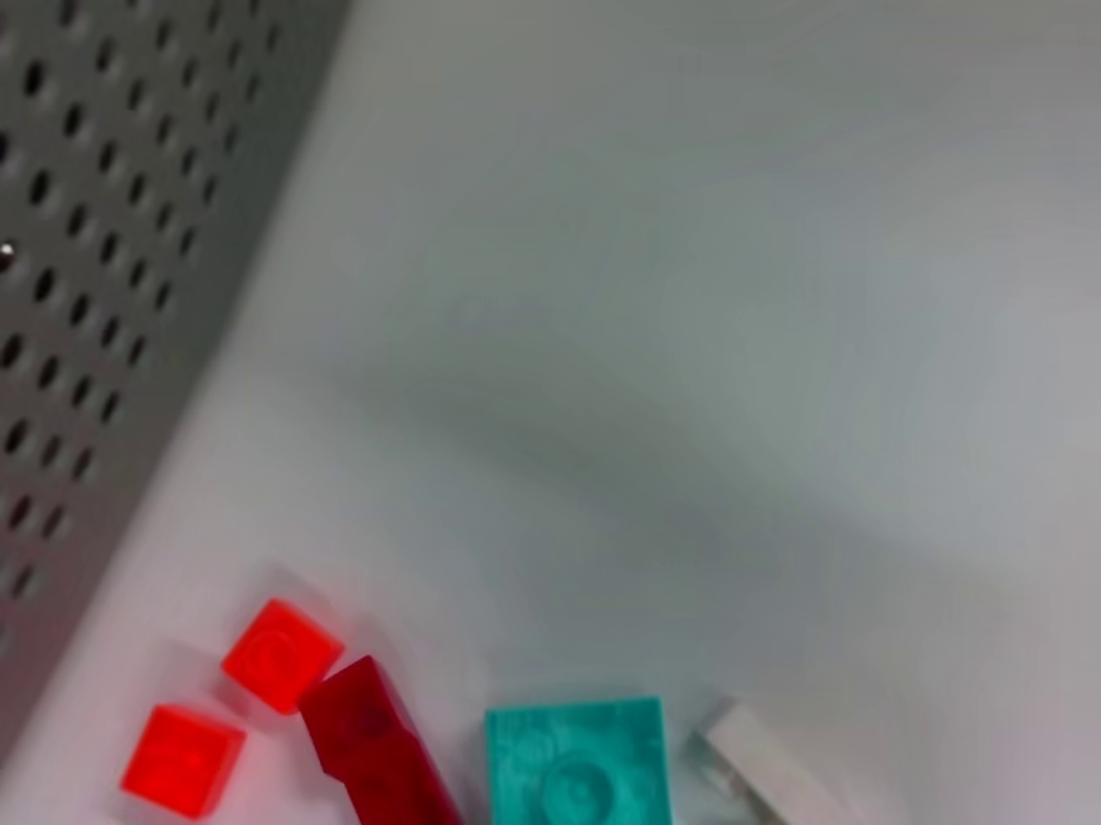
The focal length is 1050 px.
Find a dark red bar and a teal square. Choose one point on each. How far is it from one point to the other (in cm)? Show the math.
Dark red bar: at (381, 757), depth ≈ 18.8 cm
Teal square: at (572, 763), depth ≈ 18.7 cm
Difference in the image plane ≈ 3.4 cm
Depth difference = 18.8 - 18.7 = 0.1 cm
Total distance = sqrt(difference in the image plane^2 + depth difference^2) = sqrt(3.4^2 + 0.1^2) = 3.4 cm
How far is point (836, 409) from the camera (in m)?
0.208
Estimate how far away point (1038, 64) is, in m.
0.223
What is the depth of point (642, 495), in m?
0.206
